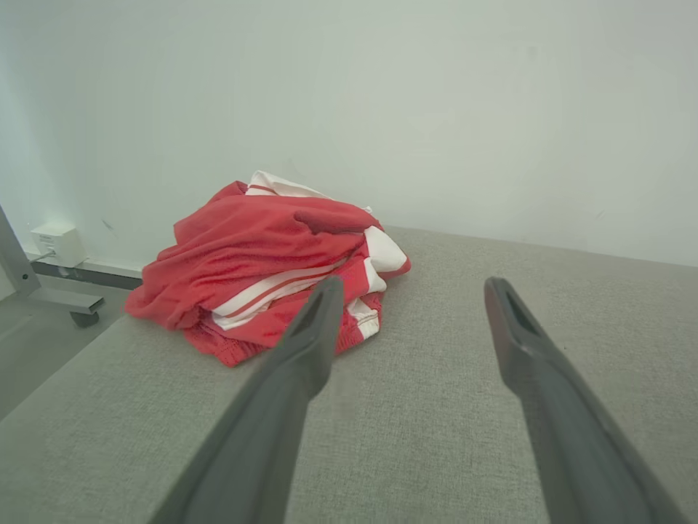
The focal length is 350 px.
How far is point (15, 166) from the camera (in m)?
0.736
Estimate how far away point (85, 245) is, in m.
0.815
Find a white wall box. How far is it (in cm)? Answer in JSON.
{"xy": [57, 244], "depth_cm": 77.5}
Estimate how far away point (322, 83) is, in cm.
58.9
